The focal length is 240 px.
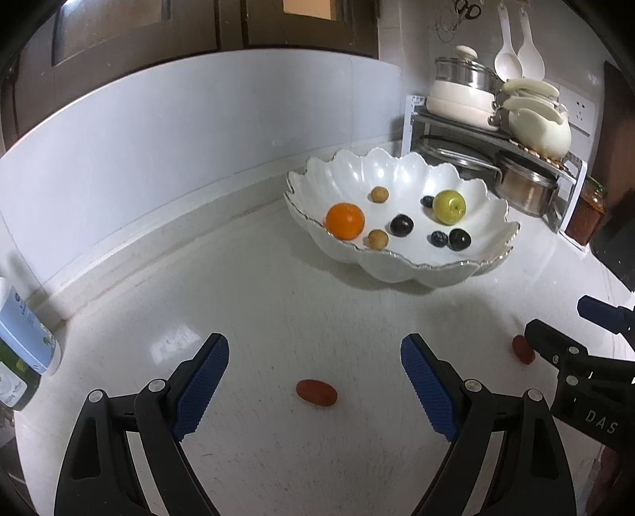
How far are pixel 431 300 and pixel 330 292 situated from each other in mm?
101

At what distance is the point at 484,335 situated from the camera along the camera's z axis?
18.3 centimetres

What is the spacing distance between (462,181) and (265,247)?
0.997 ft

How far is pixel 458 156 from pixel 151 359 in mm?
556

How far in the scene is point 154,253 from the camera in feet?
0.906

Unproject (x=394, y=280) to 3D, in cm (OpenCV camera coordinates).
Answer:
(6.7, 0.9, 20.0)

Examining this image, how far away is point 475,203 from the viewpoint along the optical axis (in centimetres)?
28.7

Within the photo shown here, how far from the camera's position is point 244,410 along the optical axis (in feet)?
0.500

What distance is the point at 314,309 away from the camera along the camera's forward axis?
22.0cm

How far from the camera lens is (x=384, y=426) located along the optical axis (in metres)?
0.140

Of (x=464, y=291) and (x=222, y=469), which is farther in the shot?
(x=464, y=291)

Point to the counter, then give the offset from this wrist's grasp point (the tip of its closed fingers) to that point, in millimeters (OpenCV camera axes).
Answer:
(278, 302), offset (-34, -4, 98)

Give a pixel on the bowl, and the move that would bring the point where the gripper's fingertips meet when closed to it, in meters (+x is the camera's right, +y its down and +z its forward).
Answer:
(397, 270), offset (0.063, -0.034, 0.049)

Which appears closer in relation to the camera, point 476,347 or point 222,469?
point 222,469

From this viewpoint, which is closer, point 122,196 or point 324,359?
point 324,359

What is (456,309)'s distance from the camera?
0.685 ft

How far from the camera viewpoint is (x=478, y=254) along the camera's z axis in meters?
0.233

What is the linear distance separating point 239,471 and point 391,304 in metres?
0.191

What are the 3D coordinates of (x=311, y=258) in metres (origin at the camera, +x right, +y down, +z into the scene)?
(-0.004, -0.012, 0.272)
